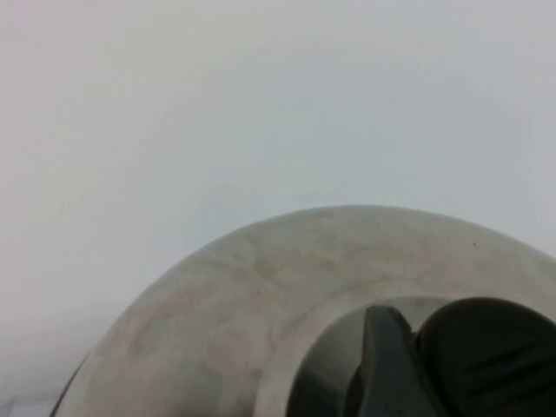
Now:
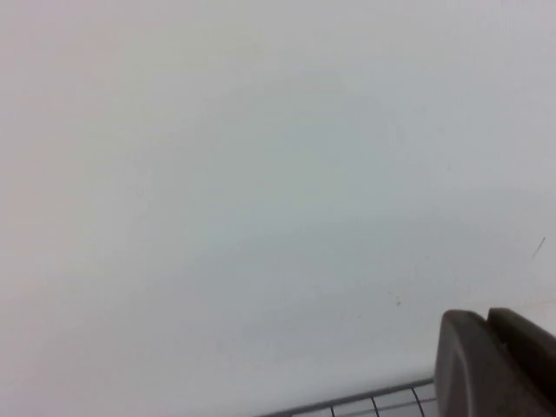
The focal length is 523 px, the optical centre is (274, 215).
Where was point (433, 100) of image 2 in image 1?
out of view
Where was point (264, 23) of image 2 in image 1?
out of view
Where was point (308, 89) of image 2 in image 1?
out of view
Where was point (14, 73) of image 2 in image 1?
out of view
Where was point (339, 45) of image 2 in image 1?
out of view
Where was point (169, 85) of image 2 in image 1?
out of view
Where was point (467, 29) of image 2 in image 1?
out of view
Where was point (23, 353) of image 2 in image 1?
out of view
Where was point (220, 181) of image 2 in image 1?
out of view
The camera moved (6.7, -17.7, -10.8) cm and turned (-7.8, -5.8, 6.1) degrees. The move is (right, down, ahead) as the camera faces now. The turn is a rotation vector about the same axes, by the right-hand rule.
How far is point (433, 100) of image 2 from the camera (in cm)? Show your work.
In image 1: out of view, so can't triangulate
Depth by eye ≈ 38.9 cm
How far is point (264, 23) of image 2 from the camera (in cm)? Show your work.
In image 1: out of view, so can't triangulate
Depth by eye ≈ 33.1 cm
